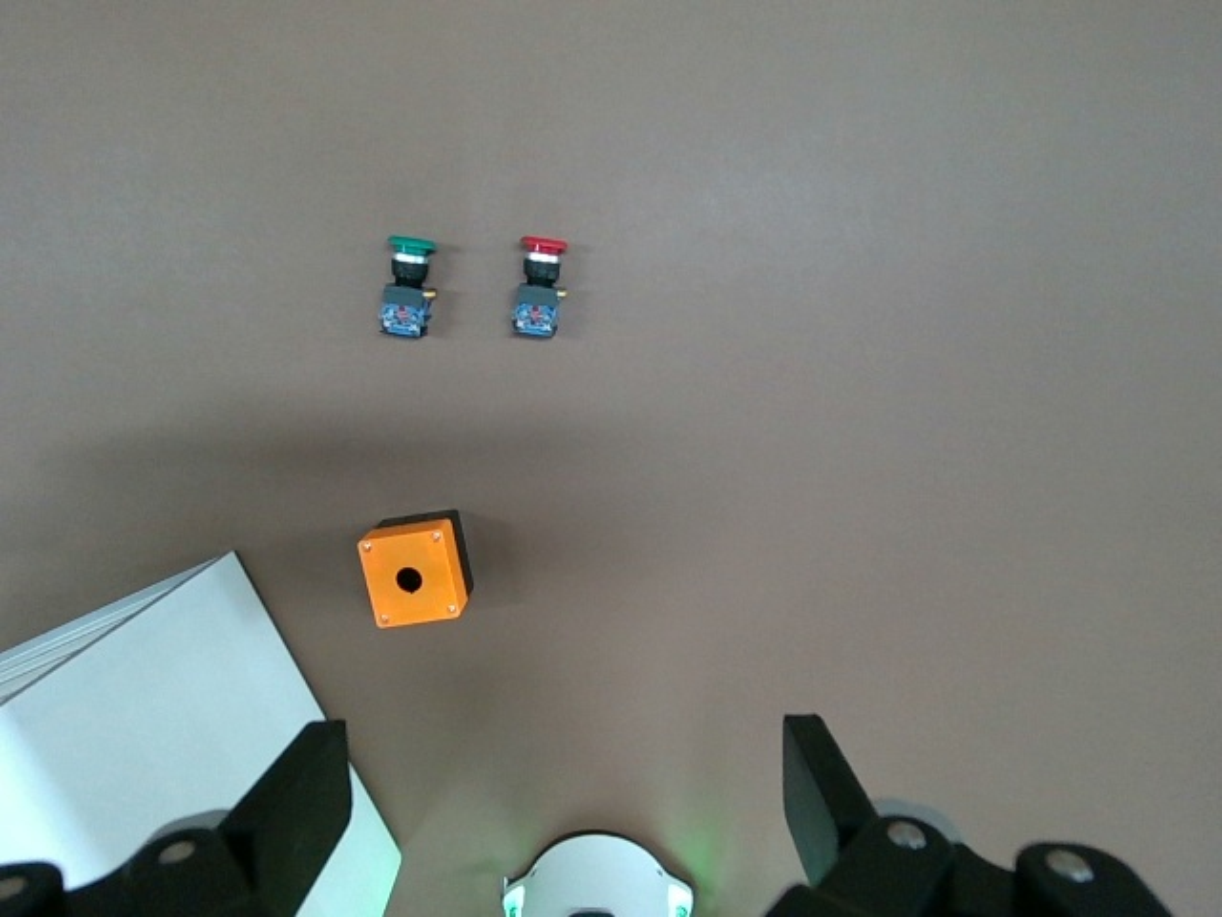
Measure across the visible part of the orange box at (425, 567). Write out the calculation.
True span ≈ 8.3 cm
Edge pixels: (365, 579), (467, 560)
Apparent span = √((467 - 365)² + (579 - 560)²) = 104 px
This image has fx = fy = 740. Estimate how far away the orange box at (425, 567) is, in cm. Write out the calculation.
Distance = focal length · true span / apparent span = 740 · 8.3 / 104 = 59.1 cm
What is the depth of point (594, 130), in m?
0.589
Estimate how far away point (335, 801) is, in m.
0.143
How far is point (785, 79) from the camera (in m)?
0.579
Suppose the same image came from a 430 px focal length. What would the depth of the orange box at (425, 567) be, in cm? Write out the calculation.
Distance = focal length · true span / apparent span = 430 · 8.3 / 104 = 34.3 cm
